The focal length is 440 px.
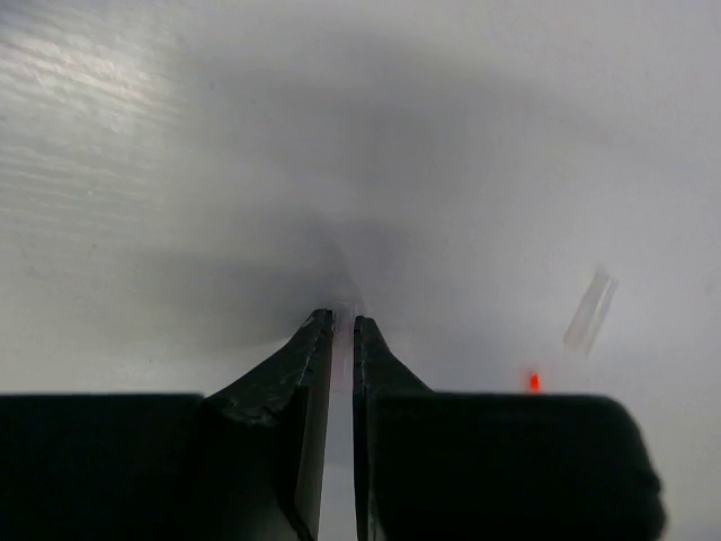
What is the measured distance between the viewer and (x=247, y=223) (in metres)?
0.133

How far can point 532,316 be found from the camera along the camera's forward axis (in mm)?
178

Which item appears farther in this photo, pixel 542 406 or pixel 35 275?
pixel 35 275

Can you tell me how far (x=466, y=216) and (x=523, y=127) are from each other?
3.5 centimetres

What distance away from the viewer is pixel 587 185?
16.3 cm

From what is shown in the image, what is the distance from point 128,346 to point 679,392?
254 millimetres

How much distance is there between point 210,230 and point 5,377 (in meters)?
0.074

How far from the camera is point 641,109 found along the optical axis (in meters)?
0.158

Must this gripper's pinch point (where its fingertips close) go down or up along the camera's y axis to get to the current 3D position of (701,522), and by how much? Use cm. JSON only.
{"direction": "down", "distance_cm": 14.1}

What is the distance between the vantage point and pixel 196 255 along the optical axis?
0.132 meters

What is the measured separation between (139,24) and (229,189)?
0.149ft

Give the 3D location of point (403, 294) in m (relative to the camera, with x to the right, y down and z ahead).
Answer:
(0.015, 0.007, 0.157)

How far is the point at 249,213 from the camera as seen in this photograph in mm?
132

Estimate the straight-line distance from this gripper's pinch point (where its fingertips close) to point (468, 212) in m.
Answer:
0.058

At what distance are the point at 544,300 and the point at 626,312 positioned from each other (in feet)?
0.153

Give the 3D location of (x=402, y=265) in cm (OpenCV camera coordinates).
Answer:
(1.4, -0.3, 15.3)

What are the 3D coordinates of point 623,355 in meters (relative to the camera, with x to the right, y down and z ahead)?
(0.121, 0.037, 0.202)

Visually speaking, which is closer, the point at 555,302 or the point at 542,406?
the point at 542,406

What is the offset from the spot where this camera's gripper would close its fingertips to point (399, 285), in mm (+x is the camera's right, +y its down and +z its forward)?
(20, -13, 6)

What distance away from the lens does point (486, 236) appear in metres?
0.158

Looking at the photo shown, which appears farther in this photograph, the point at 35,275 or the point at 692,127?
the point at 692,127

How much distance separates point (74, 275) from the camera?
0.408ft

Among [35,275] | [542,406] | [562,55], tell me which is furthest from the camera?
[562,55]

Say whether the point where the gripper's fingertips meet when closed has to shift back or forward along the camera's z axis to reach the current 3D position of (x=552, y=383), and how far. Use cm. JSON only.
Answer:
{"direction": "forward", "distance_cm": 4.5}

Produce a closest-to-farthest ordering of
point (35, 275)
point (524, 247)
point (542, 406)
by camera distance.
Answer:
point (542, 406)
point (35, 275)
point (524, 247)

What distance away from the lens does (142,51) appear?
0.363 feet

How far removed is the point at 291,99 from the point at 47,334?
0.098 m
